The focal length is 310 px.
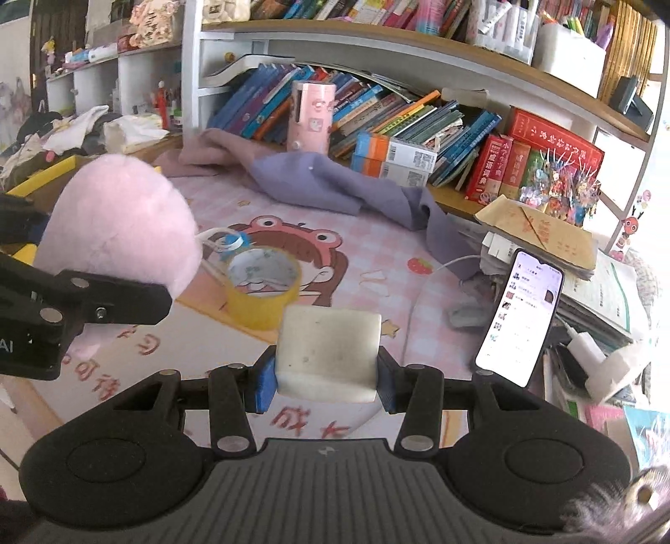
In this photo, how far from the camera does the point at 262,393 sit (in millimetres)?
102

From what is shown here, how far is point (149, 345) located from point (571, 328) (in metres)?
0.450

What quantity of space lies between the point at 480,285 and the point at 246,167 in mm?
424

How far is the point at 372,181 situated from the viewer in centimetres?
49.8

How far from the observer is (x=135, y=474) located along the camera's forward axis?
0.040m

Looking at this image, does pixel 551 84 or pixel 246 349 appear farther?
pixel 551 84

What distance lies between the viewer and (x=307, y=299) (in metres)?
0.348

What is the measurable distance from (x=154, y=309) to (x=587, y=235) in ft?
1.709

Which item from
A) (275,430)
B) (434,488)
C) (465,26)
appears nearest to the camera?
(434,488)

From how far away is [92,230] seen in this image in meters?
0.086

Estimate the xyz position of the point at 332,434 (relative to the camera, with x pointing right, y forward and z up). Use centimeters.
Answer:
(0.6, 23.1, -12.6)

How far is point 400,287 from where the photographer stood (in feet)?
1.260

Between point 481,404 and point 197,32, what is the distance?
0.766 m

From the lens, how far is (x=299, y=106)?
1.635 feet

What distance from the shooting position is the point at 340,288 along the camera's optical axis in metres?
0.370

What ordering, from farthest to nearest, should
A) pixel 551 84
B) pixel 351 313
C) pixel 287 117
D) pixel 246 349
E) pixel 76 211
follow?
pixel 287 117 → pixel 551 84 → pixel 246 349 → pixel 351 313 → pixel 76 211

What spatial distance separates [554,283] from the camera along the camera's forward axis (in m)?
0.296

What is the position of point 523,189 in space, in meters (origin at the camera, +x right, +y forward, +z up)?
(0.344, 0.450, 0.156)

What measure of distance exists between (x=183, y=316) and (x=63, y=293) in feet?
0.802

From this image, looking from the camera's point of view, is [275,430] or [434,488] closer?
[434,488]

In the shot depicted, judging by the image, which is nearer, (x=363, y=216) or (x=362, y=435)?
(x=362, y=435)

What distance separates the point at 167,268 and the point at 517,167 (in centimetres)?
64.0

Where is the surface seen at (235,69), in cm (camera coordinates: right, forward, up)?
(-19.5, 54.5, 45.3)
